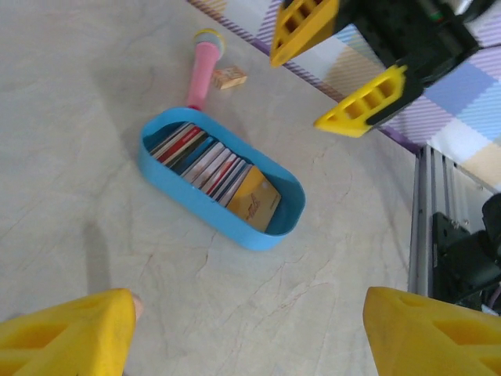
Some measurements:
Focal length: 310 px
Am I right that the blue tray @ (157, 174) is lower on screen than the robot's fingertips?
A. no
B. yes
A
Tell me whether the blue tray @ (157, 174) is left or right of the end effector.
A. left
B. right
A
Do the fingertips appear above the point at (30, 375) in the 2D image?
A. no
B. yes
B
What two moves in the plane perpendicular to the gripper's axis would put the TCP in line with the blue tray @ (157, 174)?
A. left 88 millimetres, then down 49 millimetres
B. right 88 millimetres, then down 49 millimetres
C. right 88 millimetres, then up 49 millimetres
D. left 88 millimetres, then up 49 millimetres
A
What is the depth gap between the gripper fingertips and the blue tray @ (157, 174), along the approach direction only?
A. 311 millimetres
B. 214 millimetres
B
